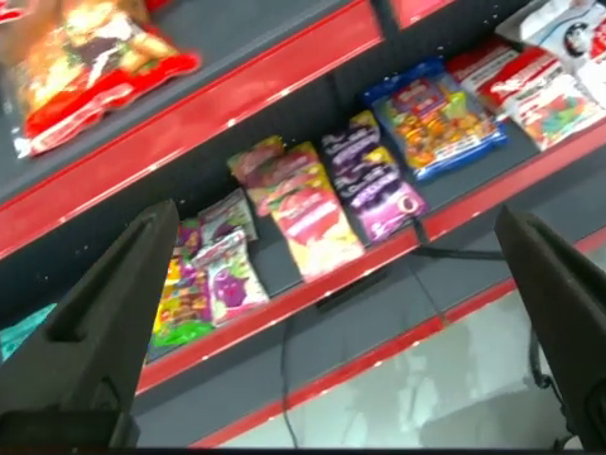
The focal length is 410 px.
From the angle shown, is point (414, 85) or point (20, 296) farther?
point (20, 296)

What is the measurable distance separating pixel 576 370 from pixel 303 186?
26.42 inches

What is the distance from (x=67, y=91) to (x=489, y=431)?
3.402 feet

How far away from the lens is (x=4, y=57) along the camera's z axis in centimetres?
38.7

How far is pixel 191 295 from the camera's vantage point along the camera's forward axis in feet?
2.48

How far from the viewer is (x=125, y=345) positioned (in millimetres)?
90

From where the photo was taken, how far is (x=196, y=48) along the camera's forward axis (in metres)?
0.39

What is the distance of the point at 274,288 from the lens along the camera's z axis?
72.3 centimetres

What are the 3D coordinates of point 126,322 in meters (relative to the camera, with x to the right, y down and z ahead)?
(-0.038, 0.020, 0.089)

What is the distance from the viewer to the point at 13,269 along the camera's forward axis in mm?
850

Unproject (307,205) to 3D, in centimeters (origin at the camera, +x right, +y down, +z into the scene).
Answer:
(0.8, -3.7, 73.0)

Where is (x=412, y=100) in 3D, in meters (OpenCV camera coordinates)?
(0.200, -0.232, 0.767)

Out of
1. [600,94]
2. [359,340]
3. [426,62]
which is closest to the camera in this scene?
[600,94]

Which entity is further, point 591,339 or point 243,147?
point 243,147

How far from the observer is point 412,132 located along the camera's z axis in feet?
2.42

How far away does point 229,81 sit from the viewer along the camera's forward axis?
0.36 meters

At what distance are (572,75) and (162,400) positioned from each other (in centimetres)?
115.0

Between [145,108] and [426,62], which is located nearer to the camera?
[145,108]

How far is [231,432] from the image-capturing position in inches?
40.17

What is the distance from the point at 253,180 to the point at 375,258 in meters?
0.30

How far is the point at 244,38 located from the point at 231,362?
88.3cm

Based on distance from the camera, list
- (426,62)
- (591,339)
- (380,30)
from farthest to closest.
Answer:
1. (426,62)
2. (380,30)
3. (591,339)

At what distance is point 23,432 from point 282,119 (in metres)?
0.78
